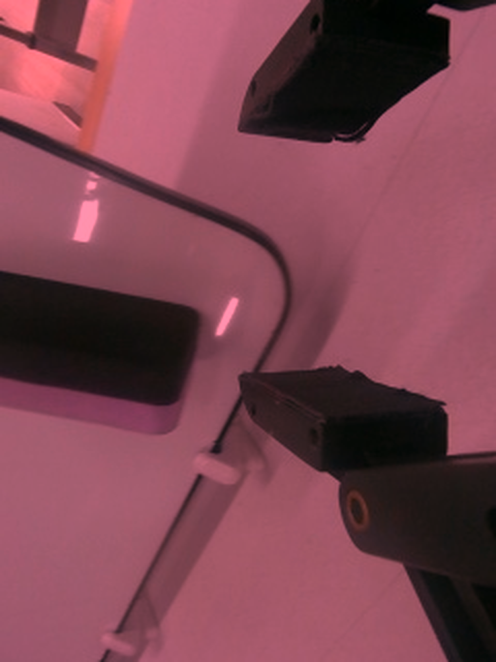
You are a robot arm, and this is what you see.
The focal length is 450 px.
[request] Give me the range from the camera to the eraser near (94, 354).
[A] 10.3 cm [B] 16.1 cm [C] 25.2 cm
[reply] B
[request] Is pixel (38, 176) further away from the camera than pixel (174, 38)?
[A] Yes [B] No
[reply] B
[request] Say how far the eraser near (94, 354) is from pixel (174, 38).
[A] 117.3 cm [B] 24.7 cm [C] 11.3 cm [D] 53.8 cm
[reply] B
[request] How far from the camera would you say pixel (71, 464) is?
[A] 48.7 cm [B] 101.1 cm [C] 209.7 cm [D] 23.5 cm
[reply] D
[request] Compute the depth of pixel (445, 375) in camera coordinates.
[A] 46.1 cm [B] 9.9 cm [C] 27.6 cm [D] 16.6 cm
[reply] D
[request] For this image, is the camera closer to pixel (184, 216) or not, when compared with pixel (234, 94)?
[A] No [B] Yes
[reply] B
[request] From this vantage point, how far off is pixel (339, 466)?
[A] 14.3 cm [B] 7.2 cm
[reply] B
